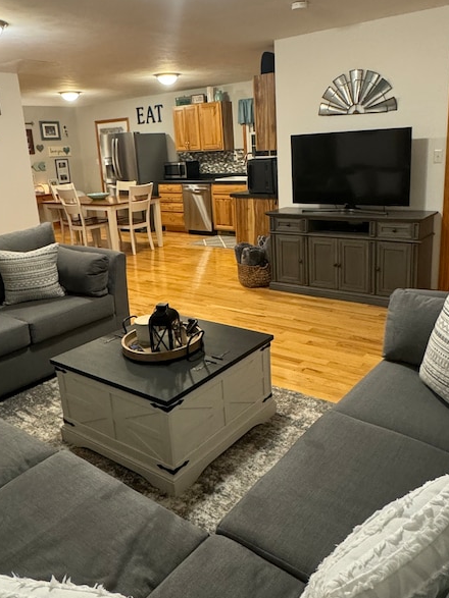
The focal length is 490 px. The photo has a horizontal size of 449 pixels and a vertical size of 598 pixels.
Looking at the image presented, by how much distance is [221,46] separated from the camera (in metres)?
4.89

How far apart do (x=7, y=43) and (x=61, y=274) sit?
2.39 metres

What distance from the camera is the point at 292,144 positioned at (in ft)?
15.2

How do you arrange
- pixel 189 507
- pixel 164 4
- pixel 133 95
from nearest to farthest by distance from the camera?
1. pixel 189 507
2. pixel 164 4
3. pixel 133 95

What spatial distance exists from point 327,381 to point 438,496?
211 cm

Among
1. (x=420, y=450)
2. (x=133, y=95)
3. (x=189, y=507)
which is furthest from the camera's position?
(x=133, y=95)

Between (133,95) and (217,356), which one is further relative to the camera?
(133,95)

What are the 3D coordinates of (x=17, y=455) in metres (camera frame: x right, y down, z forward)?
(-0.68, 0.51, 1.65)

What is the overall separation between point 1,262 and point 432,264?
3485 millimetres

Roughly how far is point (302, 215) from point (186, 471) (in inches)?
117

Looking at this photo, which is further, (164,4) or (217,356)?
(164,4)

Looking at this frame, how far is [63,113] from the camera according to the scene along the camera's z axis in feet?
32.5

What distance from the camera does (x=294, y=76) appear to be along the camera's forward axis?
15.3 feet

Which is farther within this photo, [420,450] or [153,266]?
[153,266]

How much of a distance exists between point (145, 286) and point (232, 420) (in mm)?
3137

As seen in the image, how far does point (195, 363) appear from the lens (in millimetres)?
2196

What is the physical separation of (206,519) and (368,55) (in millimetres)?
3977

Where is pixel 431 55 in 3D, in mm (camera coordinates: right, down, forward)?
(1694, -2000, 3914)

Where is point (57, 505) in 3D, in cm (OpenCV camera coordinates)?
(-47, 58, 142)

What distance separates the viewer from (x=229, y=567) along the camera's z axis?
47.3 inches

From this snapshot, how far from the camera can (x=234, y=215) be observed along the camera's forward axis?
6.93 meters

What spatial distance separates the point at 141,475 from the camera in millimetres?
2180

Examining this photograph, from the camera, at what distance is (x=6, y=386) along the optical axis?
2.92 meters
